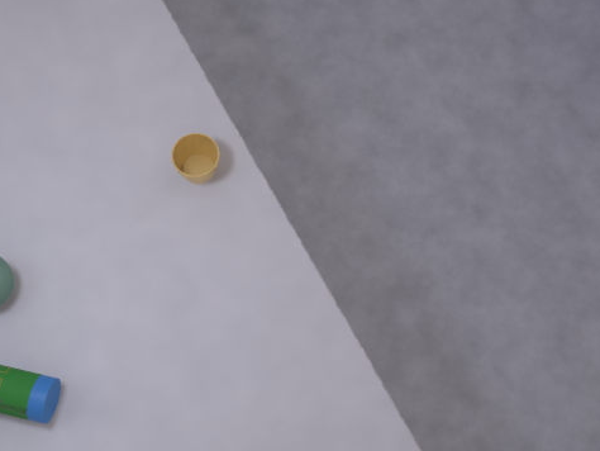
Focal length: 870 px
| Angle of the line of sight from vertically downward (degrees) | 19 degrees |
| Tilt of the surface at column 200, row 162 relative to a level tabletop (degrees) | 1 degree |
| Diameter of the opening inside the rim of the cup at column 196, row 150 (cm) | 4.5 cm |
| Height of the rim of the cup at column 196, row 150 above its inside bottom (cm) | 3.5 cm |
